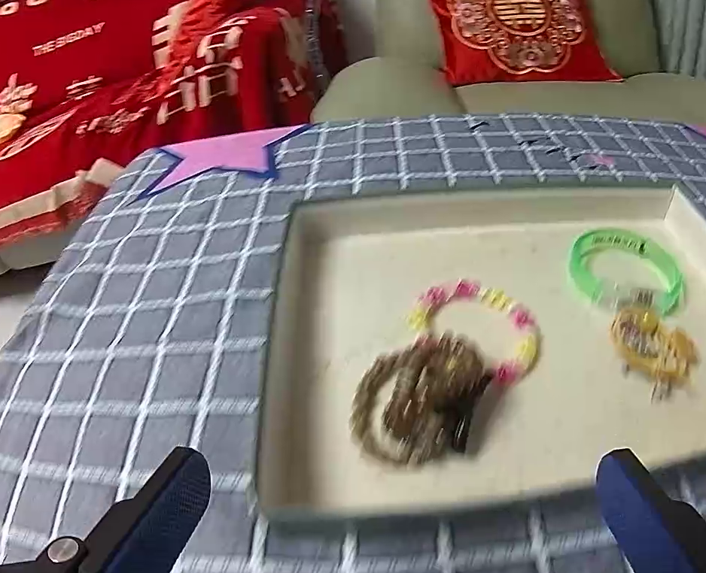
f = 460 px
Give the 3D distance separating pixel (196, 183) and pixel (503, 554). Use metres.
0.395 m
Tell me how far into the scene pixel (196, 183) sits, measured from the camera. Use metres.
0.420 m
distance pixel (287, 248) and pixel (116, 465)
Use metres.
0.157 m
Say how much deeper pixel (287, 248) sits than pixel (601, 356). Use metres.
0.055 m
